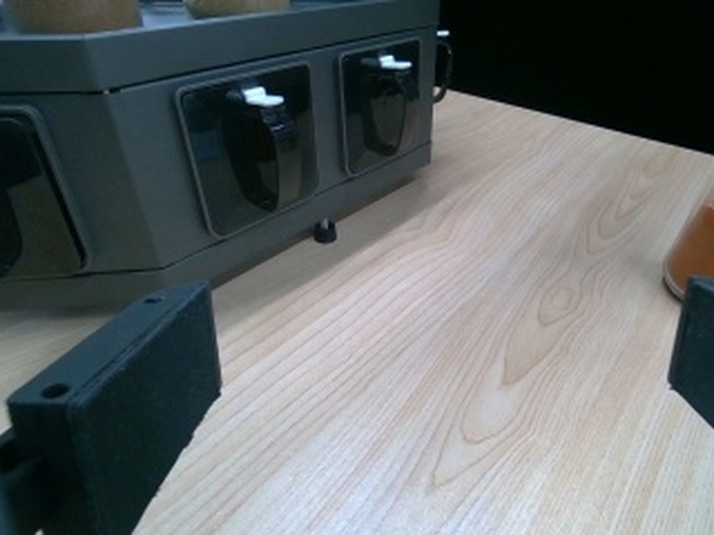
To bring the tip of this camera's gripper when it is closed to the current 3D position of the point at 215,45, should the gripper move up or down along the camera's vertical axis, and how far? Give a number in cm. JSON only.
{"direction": "up", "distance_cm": 11.7}

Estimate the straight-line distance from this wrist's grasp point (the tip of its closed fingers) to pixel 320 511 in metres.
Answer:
0.125

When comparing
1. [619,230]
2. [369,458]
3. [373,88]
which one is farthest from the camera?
[619,230]

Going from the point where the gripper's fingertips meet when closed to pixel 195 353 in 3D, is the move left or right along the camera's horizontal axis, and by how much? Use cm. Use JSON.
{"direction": "left", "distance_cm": 4.7}

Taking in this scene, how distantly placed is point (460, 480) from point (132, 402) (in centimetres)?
16.9

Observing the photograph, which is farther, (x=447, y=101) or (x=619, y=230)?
(x=447, y=101)

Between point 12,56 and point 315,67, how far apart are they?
149 mm

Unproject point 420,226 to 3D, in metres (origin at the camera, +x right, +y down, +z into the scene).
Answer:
(0.051, -0.033, 0.382)

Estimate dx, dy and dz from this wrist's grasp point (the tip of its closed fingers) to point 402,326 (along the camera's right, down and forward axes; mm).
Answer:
(9, 28, 172)

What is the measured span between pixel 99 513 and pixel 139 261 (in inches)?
8.74

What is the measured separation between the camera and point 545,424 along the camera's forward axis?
0.738 ft

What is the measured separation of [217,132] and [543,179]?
322 mm

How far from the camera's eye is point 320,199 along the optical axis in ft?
1.141

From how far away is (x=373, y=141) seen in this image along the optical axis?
36.3 cm

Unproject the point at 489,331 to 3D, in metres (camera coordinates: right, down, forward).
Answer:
(0.078, 0.037, 0.280)

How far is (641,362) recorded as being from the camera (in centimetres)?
25.8

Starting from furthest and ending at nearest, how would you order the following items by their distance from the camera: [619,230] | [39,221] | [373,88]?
[619,230]
[373,88]
[39,221]

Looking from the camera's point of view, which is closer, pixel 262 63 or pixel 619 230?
pixel 262 63

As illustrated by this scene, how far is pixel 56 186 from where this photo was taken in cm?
23.4

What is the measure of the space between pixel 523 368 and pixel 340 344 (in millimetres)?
101

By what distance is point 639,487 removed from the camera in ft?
0.649

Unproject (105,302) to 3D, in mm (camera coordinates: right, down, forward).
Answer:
(-140, 19, 280)

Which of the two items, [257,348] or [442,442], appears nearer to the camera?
[442,442]

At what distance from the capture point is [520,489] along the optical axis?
0.198 meters

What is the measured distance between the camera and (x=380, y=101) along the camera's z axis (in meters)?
0.344

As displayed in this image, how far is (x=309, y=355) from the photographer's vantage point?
0.865 feet

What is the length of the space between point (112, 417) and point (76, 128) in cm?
20.3
